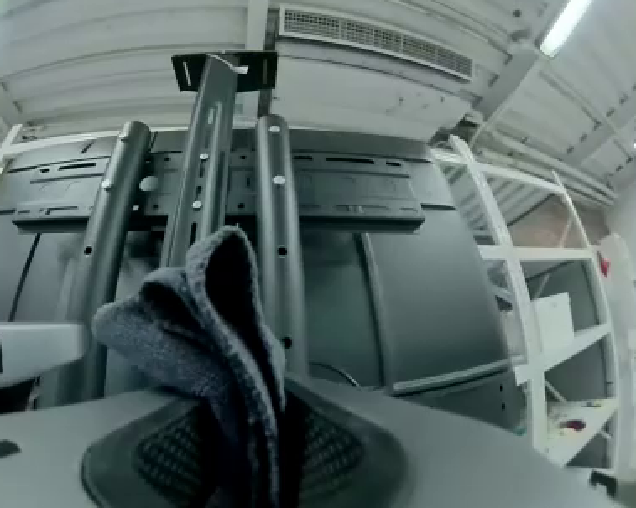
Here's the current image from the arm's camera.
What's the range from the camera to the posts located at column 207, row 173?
12.9 inches
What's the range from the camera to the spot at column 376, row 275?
16.5 inches
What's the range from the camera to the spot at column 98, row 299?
7.5 inches
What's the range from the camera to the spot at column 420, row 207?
15.5 inches
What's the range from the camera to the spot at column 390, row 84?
56.0 inches
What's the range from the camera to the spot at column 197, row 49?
48.5 inches
